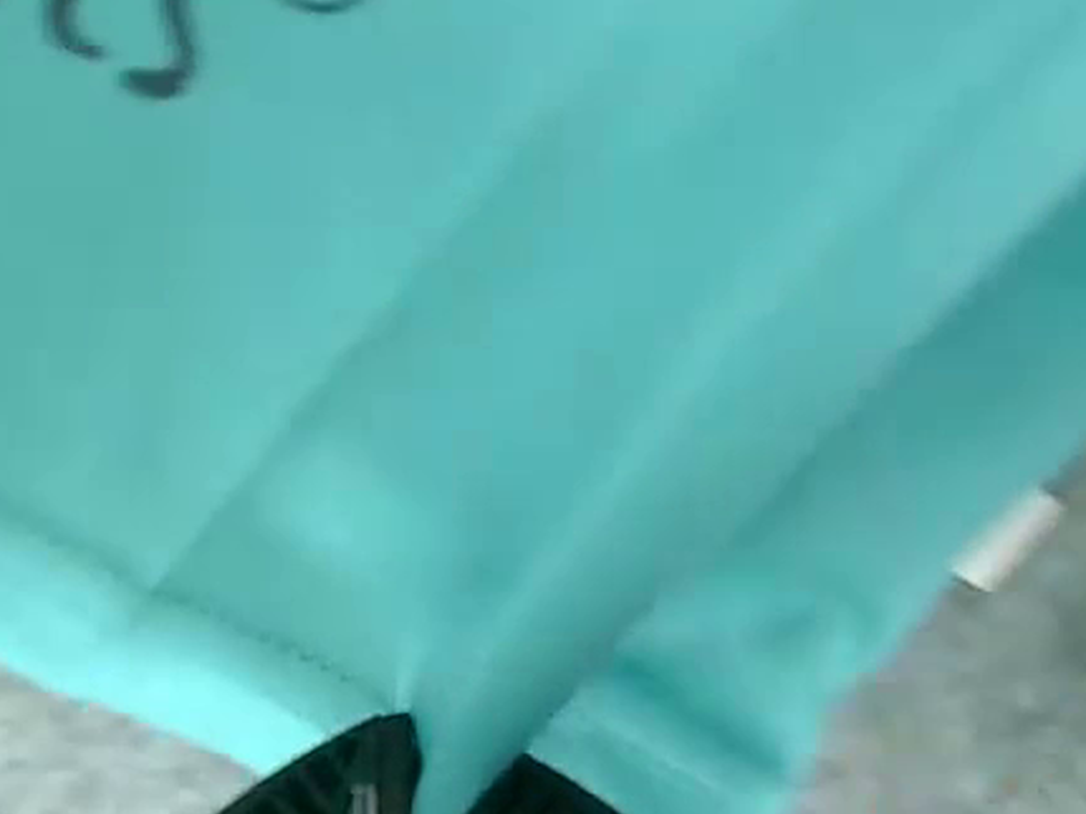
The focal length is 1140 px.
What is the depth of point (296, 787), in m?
0.115
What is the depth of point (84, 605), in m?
0.131
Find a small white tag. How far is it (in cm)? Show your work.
Location: (1003, 544)
Edge pixels: (967, 582), (1051, 498)
Apparent span = √((1051 − 967)² + (582 − 498)²) = 119 px
Real span ≈ 1.4 cm
Distance from the camera = focal length × real span ÷ apparent span = 1140 × 1.4 ÷ 119 = 13.4 cm
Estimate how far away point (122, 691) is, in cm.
13.5
